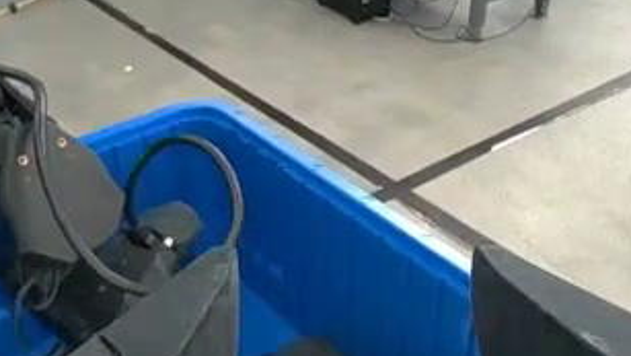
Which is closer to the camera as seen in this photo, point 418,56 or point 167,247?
point 167,247

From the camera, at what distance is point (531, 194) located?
2.36 metres

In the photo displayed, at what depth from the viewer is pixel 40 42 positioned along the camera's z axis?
3.45m

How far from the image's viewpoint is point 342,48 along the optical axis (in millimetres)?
3383

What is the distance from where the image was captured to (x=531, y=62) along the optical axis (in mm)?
3246

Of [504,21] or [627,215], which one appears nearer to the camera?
[627,215]

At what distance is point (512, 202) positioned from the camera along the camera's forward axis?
7.627 feet

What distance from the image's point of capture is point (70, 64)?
3205mm

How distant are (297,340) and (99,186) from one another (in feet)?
1.02

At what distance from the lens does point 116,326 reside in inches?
2.98

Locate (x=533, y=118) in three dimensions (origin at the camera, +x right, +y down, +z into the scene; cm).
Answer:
(90.7, -25.0, 280.0)

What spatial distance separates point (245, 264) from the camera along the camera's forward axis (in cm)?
72.7

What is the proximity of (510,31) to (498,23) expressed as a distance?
0.439 feet

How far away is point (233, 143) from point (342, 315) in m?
0.20

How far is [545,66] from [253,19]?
5.143 feet

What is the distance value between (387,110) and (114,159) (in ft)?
7.47

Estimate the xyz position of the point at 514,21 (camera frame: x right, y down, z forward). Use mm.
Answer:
(1094, -860, 3674)

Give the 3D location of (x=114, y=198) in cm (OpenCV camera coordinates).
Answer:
(-11.5, 1.1, 38.0)

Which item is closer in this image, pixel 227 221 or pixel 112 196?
pixel 112 196

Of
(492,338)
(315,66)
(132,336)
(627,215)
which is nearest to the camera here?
(132,336)

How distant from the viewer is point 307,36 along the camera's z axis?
3.51m

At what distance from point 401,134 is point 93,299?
2.36 m

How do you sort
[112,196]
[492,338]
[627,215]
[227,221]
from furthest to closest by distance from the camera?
[627,215]
[227,221]
[112,196]
[492,338]
